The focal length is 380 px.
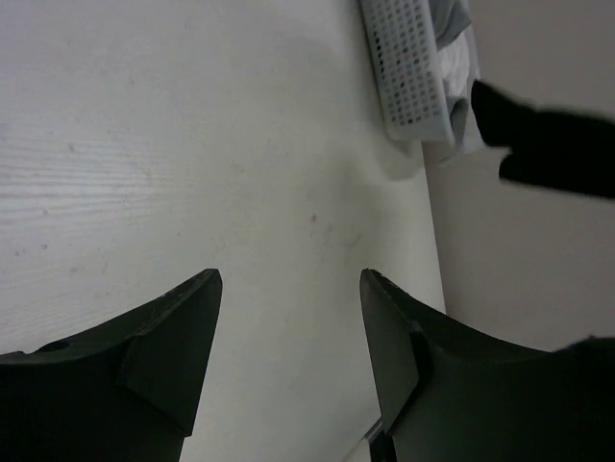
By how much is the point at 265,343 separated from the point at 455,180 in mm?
546

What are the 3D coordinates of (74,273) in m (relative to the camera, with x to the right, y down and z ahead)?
(-0.134, 0.022, 0.220)

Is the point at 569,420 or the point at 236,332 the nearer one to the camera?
the point at 569,420

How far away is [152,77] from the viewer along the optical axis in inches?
10.69

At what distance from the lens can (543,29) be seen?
60.7 cm

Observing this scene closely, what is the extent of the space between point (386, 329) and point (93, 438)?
72mm

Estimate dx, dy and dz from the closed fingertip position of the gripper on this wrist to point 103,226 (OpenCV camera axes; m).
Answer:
(-0.120, -0.023, 0.086)

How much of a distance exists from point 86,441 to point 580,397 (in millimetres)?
72

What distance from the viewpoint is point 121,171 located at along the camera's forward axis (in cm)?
24.8

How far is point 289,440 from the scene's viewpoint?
35.1 cm

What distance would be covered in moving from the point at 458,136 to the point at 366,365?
32.7cm

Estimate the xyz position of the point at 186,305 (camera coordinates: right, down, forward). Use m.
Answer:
(-0.033, 0.020, 0.108)

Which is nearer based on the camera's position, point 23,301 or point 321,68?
point 23,301

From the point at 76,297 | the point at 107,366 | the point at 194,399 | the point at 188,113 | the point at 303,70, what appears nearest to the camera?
the point at 107,366

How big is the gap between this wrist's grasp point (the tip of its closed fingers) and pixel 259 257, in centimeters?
19.5

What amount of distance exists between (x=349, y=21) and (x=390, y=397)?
0.542 m

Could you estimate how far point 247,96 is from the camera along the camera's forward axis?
1.140 ft

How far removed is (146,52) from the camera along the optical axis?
0.885 ft

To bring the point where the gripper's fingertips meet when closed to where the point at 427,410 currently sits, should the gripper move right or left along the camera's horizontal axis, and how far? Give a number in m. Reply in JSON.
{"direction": "right", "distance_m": 0.029}

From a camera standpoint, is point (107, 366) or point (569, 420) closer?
point (569, 420)

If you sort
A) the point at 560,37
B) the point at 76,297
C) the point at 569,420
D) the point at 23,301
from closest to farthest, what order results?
the point at 569,420
the point at 23,301
the point at 76,297
the point at 560,37

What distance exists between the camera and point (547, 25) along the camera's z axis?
60.4cm

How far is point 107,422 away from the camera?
6.6 cm

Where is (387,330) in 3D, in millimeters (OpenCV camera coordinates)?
(24, 26, 101)

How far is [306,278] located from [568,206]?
19.87 inches

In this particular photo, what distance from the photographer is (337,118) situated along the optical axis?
0.469m

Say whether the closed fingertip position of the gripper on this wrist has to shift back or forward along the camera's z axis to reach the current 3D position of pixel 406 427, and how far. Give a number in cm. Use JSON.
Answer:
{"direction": "back", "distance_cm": 6.4}
